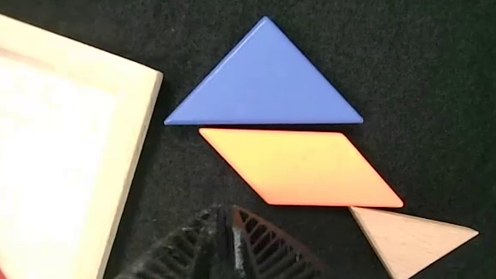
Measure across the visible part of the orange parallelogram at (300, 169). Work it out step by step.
Physical size ≈ 2.6 cm
Edges: (299, 205), (302, 131)
Apparent size = √((302 - 299)² + (205 - 131)²) = 74 px
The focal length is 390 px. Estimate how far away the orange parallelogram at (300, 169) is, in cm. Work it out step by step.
Depth = focal length × physical size / apparent size = 390 × 2.6 / 74 = 13.7 cm
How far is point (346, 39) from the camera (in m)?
0.137
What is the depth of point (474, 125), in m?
0.144
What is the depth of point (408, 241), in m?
0.142
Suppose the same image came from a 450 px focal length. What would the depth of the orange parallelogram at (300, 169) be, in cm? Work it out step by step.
Depth = focal length × physical size / apparent size = 450 × 2.6 / 74 = 15.8 cm
